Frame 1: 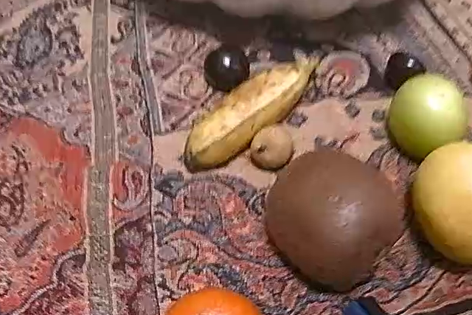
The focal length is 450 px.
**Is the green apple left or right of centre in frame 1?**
right

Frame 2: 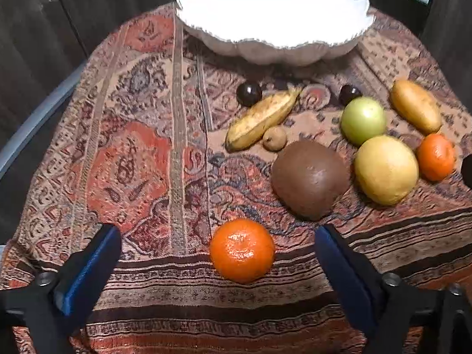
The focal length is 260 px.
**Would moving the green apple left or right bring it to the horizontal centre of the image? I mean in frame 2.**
left

